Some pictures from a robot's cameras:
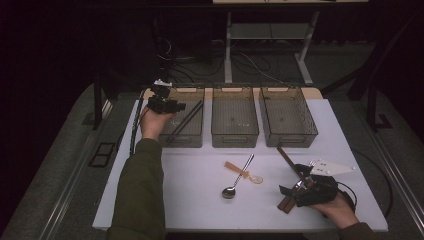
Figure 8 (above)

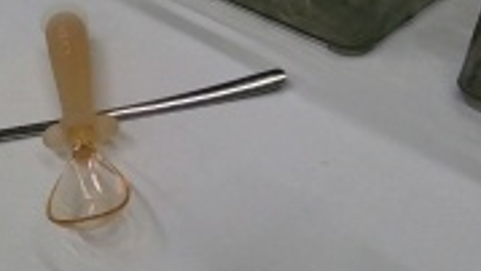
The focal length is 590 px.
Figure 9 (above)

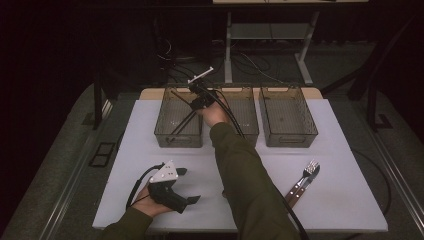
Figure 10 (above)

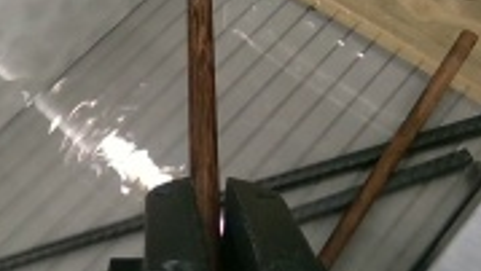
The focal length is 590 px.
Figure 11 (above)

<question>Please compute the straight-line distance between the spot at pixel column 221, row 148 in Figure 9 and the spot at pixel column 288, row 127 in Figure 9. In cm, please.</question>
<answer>2.6 centimeters</answer>
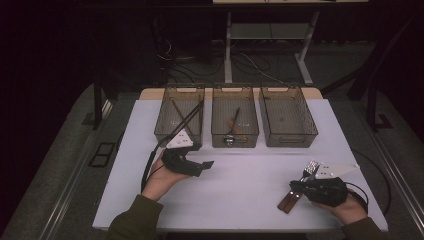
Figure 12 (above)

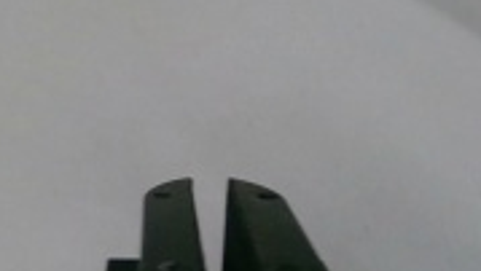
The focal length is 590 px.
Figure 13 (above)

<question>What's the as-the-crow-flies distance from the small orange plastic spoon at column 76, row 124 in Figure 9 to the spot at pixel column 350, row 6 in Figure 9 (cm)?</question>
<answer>11.2 centimeters</answer>
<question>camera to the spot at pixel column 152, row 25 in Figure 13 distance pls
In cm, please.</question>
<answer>20.6 centimeters</answer>
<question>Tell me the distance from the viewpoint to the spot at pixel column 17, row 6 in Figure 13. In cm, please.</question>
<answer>21.2 centimeters</answer>
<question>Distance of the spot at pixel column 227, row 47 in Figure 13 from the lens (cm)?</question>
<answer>20.0 centimeters</answer>
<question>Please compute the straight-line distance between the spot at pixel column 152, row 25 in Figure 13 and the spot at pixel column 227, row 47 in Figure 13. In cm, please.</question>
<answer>2.8 centimeters</answer>
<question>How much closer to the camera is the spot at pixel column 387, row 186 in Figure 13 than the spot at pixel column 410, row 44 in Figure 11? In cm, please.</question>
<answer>8.3 centimeters</answer>
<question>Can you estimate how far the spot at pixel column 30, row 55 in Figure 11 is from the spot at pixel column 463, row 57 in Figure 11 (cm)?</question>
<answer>16.7 centimeters</answer>
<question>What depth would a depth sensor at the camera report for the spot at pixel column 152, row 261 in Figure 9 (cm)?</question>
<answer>17.3 centimeters</answer>
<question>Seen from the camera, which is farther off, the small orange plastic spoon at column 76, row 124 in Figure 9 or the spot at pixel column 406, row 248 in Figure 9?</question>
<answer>the small orange plastic spoon at column 76, row 124 in Figure 9</answer>
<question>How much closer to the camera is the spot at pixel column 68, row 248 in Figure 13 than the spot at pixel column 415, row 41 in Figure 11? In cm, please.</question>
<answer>9.9 centimeters</answer>
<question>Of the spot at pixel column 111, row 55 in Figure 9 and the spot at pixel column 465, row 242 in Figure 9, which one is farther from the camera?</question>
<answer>the spot at pixel column 111, row 55 in Figure 9</answer>
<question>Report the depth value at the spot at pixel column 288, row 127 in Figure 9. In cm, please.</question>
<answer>21.7 centimeters</answer>
